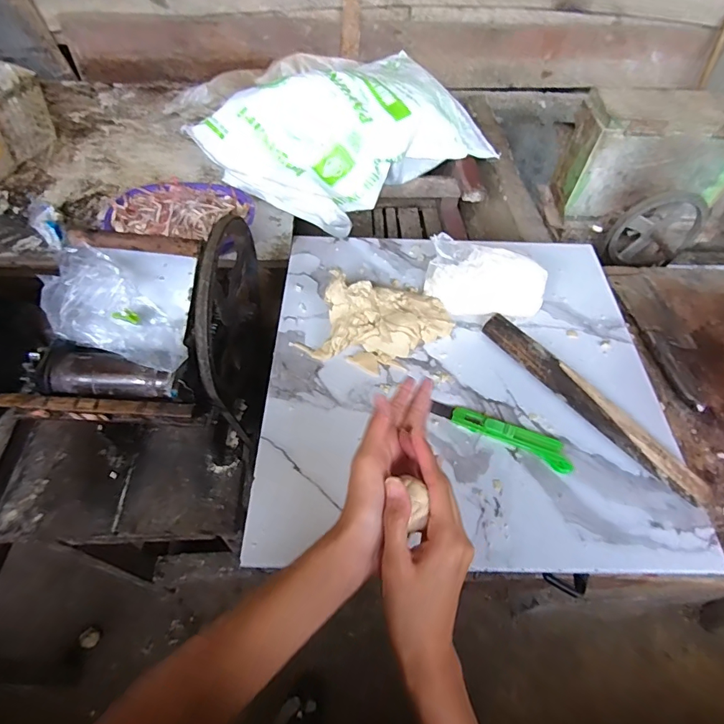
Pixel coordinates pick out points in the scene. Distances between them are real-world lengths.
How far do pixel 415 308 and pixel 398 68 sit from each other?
918 mm

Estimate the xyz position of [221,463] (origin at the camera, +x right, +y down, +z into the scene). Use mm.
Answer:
(-224, 161, 734)

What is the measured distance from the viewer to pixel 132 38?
1.30 m

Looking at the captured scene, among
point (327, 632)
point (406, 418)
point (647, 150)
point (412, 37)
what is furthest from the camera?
point (412, 37)

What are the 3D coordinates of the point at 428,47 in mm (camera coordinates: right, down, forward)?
(218, -1022, 1419)

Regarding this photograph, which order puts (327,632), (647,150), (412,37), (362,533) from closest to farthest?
(362,533), (647,150), (327,632), (412,37)

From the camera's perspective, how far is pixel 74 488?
70.0 centimetres

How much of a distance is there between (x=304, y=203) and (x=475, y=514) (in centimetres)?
76.9

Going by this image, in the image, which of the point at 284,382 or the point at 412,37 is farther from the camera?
the point at 412,37

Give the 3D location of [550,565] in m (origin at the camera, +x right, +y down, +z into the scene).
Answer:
(0.190, 0.204, 0.461)

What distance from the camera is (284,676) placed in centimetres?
101.3

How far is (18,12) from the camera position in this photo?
122.2 cm

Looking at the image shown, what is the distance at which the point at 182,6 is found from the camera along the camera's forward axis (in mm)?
1262

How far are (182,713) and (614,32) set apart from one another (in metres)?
1.97

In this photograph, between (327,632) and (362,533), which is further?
(327,632)

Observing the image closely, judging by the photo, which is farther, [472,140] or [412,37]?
[412,37]

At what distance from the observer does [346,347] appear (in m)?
0.60

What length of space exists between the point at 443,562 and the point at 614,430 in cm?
32.9

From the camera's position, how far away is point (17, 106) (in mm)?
1065

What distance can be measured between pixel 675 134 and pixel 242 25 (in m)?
1.21

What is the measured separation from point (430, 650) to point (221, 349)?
1.428 ft

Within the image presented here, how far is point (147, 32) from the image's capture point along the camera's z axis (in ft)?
4.24

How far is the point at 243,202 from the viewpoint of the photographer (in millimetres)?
1007
